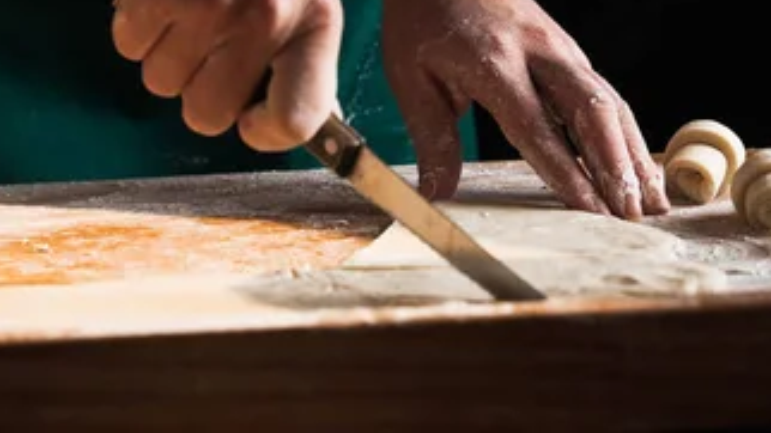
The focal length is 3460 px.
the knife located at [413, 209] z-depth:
1.440m
